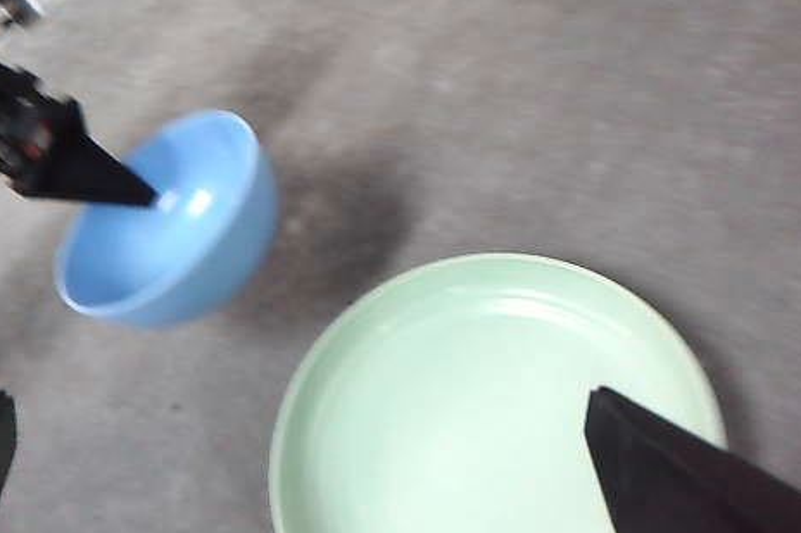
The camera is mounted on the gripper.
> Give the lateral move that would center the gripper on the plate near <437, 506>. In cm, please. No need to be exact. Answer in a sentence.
The sideways correction needed to align the end effector with the plate near <437, 506> is 6 centimeters to the right.
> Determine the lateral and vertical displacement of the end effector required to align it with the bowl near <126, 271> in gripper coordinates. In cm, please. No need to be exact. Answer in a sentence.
To line the gripper up with the bowl near <126, 271> in its own frame, it should move 11 centimeters to the left and 12 centimeters down.
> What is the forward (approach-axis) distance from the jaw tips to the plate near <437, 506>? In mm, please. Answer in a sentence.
Looking down the gripper's axis, the fingertips are behind the plate near <437, 506> by 184 millimeters.
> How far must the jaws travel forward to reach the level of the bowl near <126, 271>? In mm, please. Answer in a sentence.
Only counting the approach direction, the bowl near <126, 271> is forward of the fingertip plane by 326 millimeters.
